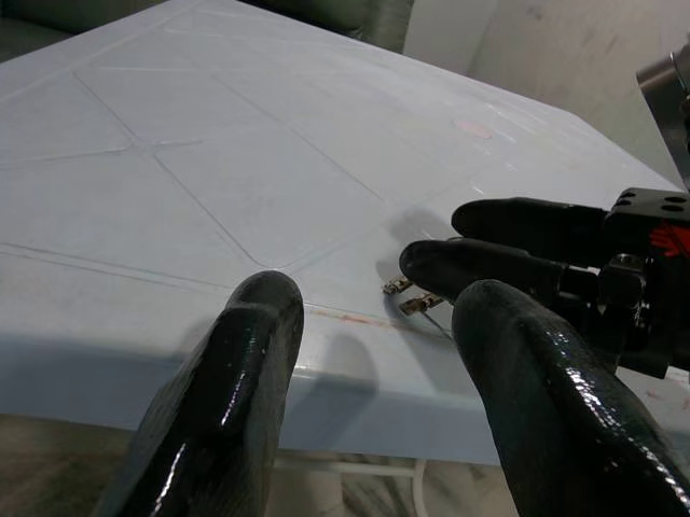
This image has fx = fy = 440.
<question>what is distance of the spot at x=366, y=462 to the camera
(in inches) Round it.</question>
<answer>36 inches</answer>
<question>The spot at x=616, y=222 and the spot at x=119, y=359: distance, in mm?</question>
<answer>174 millimetres</answer>
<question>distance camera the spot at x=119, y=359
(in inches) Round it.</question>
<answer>5 inches</answer>
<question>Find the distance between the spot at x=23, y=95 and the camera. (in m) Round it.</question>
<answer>0.23 metres</answer>
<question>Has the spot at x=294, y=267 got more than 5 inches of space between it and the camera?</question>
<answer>Yes</answer>
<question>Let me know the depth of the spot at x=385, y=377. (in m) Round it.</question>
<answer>0.15 metres</answer>
